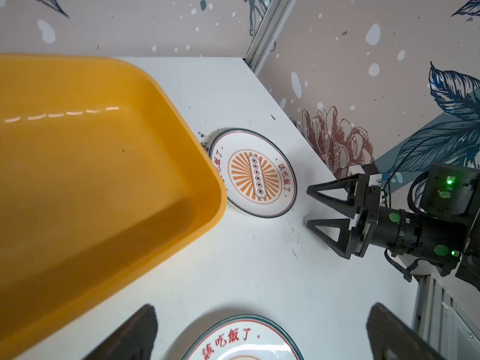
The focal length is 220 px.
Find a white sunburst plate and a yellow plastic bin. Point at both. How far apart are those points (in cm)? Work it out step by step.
White sunburst plate: at (255, 169), depth ~ 42.3 cm
Yellow plastic bin: at (89, 186), depth ~ 25.9 cm
Difference in the image plane ~ 19.5 cm
Depth difference = 42.3 - 25.9 = 16.4 cm
Total distance = sqrt(difference in the image plane**2 + depth difference**2) = sqrt(19.5**2 + 16.4**2) = 25.5 cm
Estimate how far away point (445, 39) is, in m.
0.385
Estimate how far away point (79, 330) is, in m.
0.203
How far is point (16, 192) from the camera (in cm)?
22.0
